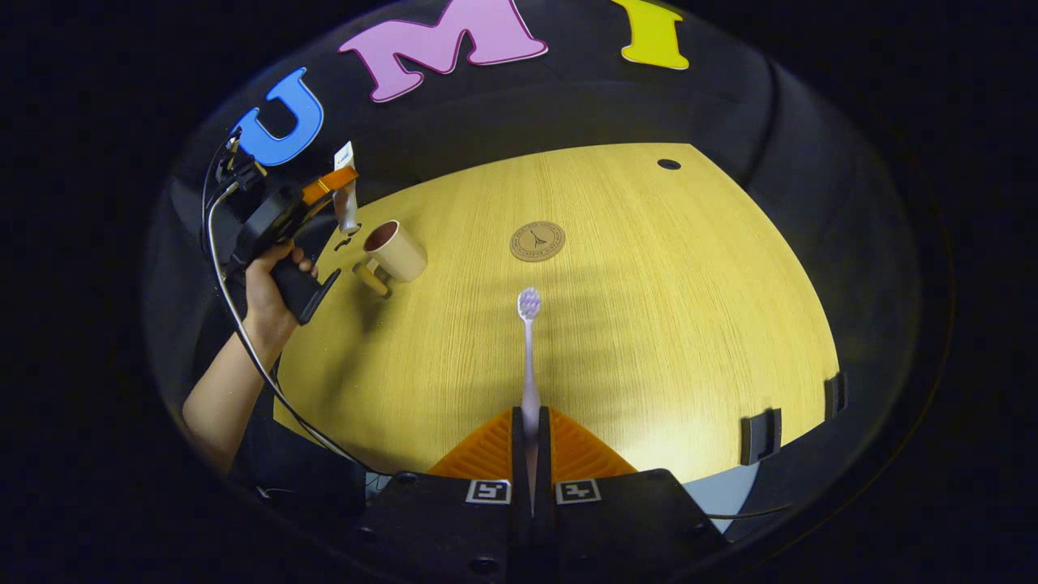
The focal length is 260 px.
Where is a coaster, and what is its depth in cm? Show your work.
Pixel: (538, 240)
Edges: (510, 241), (564, 241)
Size in the image = 564 − 510 = 54 px
Actual size ≈ 8.6 cm
Depth = focal length × actual size / size in the image = 260 × 8.6 / 54 = 41.4 cm
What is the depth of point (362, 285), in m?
0.455
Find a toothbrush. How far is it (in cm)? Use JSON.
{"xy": [528, 302], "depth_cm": 18.7}
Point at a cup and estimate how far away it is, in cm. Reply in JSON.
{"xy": [394, 252], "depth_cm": 36.3}
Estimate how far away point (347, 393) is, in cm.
33.4
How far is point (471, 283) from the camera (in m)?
0.387
